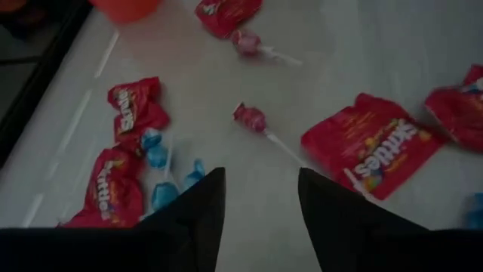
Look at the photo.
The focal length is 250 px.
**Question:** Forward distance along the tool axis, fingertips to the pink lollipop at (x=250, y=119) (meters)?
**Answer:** approx. 0.12 meters

